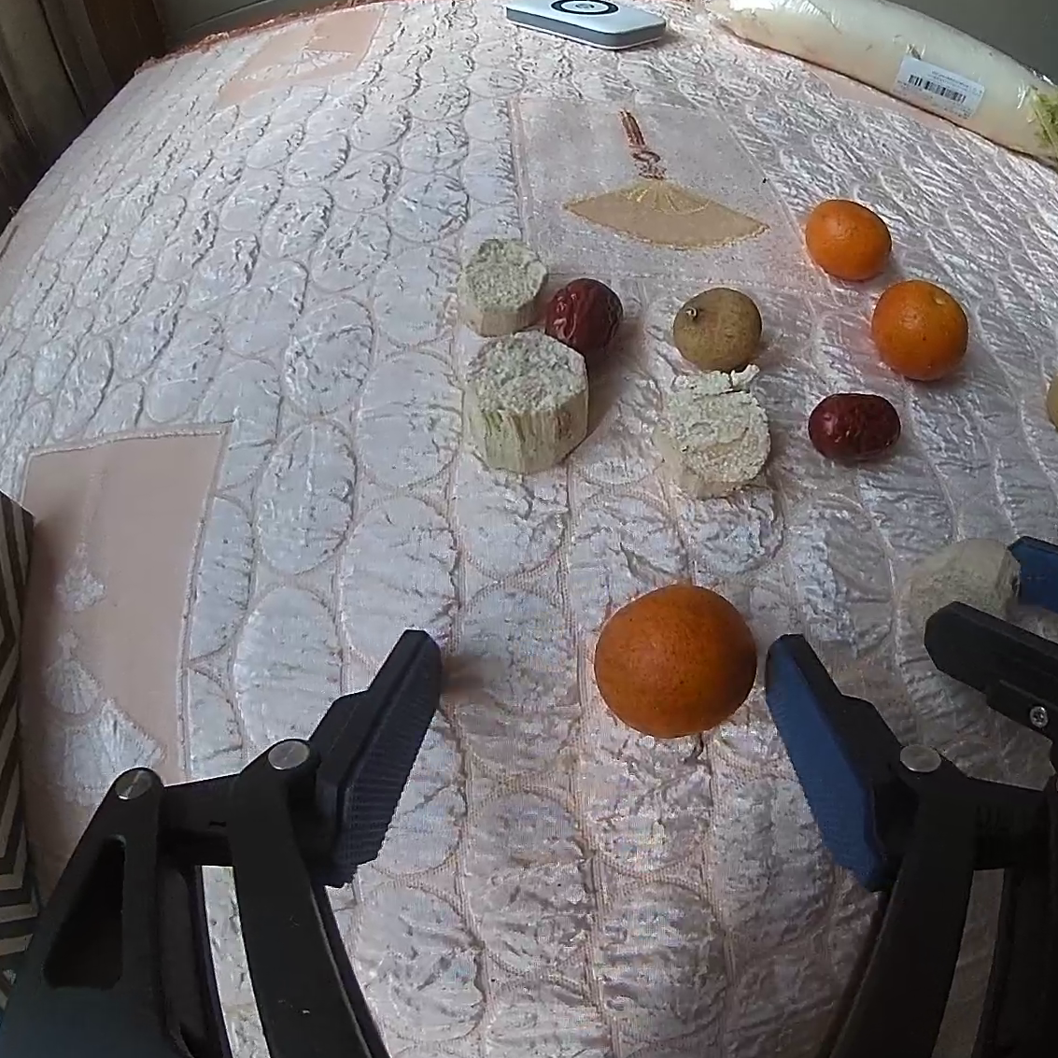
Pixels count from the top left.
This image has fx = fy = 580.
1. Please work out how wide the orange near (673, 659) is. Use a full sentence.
For the orange near (673, 659), the width is 1.2 inches.
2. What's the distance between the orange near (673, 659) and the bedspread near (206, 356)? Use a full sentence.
The straight-line distance between the orange near (673, 659) and the bedspread near (206, 356) is 6.8 inches.
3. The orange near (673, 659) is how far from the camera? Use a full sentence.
In this image, the depth of the orange near (673, 659) is roughly 4.0 inches.
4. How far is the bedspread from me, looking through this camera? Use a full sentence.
In this image, the depth of the bedspread is roughly 6.1 inches.
